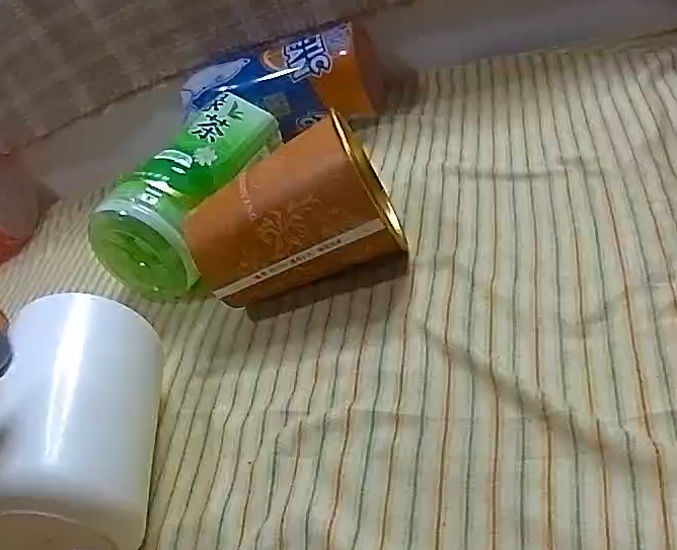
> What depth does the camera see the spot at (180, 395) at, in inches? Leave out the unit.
11.5
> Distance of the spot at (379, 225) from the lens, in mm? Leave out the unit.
276
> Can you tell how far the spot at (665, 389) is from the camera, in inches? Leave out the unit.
8.1
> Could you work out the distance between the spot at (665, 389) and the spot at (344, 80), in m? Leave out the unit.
0.273
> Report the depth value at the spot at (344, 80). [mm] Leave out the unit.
388
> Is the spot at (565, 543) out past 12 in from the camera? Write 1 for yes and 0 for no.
0
